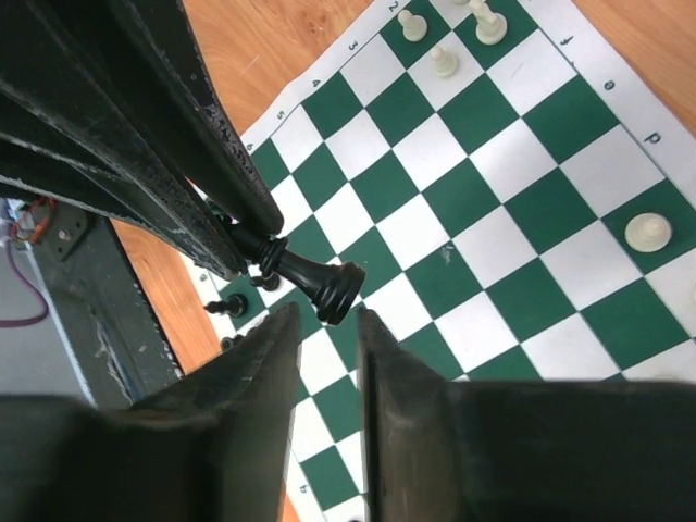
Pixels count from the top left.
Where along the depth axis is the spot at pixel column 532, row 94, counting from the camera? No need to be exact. ~27 centimetres.
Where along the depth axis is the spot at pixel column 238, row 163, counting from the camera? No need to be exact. ~12 centimetres.
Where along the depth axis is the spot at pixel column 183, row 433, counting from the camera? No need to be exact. ~5 centimetres.
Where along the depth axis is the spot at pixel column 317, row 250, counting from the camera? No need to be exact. ~34 centimetres.
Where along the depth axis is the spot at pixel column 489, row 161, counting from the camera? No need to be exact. ~28 centimetres.
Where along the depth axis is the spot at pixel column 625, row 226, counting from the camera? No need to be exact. ~25 centimetres.
